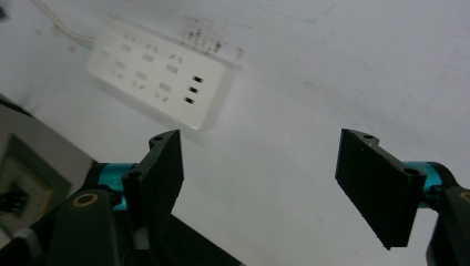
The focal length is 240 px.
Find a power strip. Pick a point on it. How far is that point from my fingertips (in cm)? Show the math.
Where the fingertips would meet: at (253, 146), depth ≈ 11.2 cm
Power strip: at (175, 80), depth ≈ 30.5 cm
Forward = object depth − fingertip depth = 30.5 − 11.2 = 19.3 cm
Right of the fingertips ≈ -8.3 cm
Down from the fingertips ≈ -7.3 cm
Total distance = √(forward² + right² + down²) = √(19.3² + (-8.3)² + (-7.3)²) = 22.2 cm
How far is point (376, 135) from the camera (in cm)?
25.2
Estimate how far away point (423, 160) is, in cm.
23.7
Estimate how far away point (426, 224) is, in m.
0.24
